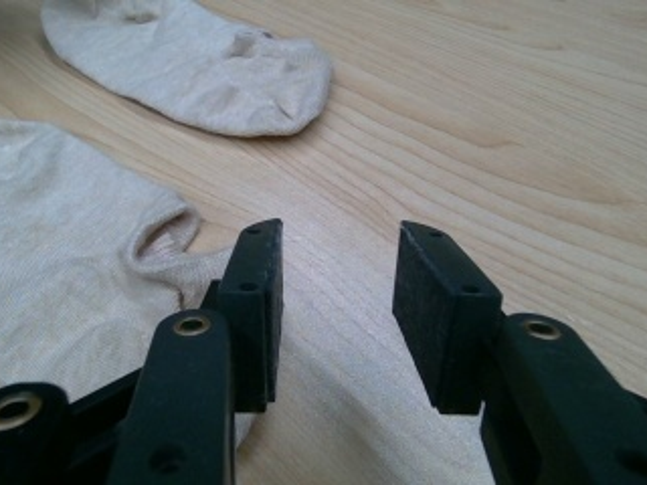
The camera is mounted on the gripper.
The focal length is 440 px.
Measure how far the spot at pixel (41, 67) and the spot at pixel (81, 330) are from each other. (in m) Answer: 0.170
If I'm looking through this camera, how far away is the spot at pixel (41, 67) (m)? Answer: 0.225
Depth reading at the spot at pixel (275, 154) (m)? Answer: 0.189
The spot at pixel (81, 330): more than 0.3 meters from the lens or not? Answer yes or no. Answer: No.
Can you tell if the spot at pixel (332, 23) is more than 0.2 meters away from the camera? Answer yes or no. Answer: Yes.
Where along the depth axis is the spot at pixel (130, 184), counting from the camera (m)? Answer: 0.170
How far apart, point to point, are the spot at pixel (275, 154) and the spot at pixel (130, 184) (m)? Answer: 0.061
